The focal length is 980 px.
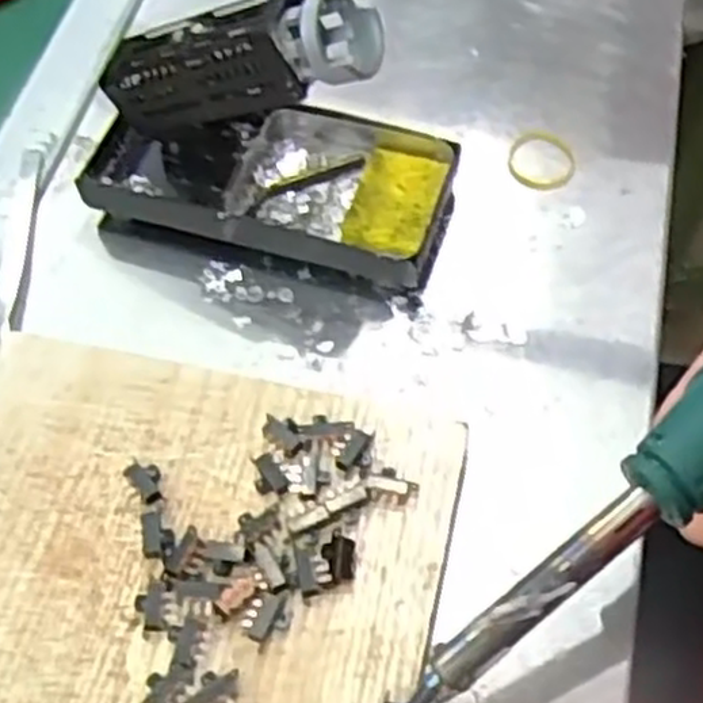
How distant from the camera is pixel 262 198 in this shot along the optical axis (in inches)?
18.09

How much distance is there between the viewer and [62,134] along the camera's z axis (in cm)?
49.9

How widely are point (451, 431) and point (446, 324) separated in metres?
0.064

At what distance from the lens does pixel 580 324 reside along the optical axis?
0.434 m

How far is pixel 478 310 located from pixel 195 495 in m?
0.151

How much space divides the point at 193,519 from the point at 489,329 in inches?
6.06

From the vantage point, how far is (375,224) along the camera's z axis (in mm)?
445

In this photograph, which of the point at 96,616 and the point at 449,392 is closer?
the point at 96,616

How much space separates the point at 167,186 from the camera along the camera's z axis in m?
0.475

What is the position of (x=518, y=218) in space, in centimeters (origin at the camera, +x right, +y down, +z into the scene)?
(7.8, -6.2, 46.4)

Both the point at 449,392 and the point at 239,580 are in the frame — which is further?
the point at 449,392

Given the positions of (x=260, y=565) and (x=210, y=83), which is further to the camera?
(x=210, y=83)

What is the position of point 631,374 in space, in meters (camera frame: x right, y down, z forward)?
(0.116, 0.009, 0.412)

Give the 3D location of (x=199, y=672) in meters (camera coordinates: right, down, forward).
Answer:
(-0.052, 0.111, 0.336)

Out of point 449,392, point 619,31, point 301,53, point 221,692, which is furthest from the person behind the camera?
point 619,31

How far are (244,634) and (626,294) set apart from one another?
225 mm

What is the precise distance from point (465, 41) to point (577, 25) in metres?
0.061

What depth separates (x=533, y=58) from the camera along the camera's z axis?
1.729 feet

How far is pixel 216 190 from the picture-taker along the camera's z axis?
0.472 meters

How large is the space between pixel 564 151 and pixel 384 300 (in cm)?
12.0

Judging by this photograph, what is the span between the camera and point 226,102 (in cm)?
40.4

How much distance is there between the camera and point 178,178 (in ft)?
1.537

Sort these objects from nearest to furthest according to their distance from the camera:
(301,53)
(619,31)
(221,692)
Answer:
(221,692) → (301,53) → (619,31)
